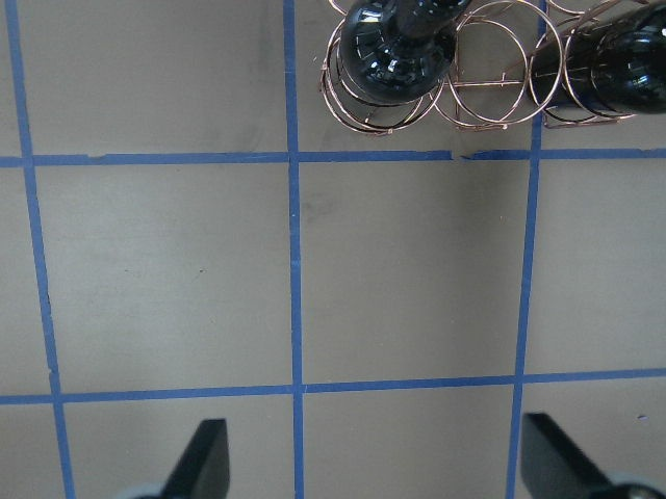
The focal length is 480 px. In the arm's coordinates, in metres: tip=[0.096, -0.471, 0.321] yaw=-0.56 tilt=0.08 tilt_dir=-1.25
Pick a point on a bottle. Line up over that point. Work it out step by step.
Bottle: at (396, 42)
Where the gripper would land: (329, 263)
Error right in the picture ≈ 0.031 m
Error up in the picture ≈ 0.156 m
Picture right, in the arm's axes = (cos(yaw), sin(yaw)) = (cos(-0.56), sin(-0.56)) = (0.847, -0.531)
Picture up, in the arm's axes = (-sin(yaw), cos(yaw)) = (0.531, 0.847)
Move = error right × picture right + error up × picture up = 0.031 × (0.847, -0.531) + 0.156 × (0.531, 0.847) = (0.109, 0.116) m
Goal = tip + move = (0.096, -0.471) + (0.109, 0.116) = (0.205, -0.355) m
Distance to move = √(0.109² + 0.116²) = 0.159 m
Lined up before moving (within 0.02 m)? 0.159 ≥ 0.02, so no
